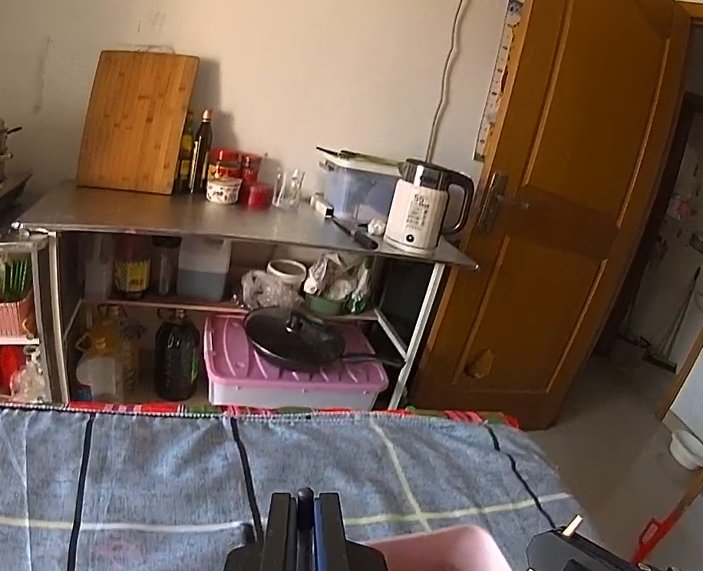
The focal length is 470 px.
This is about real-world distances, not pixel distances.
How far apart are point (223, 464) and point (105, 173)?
1.169 metres

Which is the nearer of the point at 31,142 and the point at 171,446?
the point at 171,446

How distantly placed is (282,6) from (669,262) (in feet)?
10.587

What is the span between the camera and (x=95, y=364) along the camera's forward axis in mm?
1277

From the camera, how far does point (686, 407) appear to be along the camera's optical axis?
7.487 ft

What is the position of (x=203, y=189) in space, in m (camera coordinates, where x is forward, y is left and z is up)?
(1.410, 0.449, 0.311)

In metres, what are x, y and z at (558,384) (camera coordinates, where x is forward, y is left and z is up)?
(1.850, -0.889, -0.385)

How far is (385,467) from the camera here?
484 millimetres

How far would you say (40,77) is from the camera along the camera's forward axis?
1135 millimetres

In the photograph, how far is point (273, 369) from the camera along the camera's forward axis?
1.304m

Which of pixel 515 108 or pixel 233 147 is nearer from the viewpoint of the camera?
pixel 515 108

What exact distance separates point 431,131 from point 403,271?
0.522 meters

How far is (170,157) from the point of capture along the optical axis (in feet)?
4.298

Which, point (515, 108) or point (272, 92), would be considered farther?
point (272, 92)

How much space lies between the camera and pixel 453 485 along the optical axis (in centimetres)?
48.4

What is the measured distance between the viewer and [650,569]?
0.145m

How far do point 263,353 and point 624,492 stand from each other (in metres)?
1.653

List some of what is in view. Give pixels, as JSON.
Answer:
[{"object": "dark chopstick", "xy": [305, 500]}]
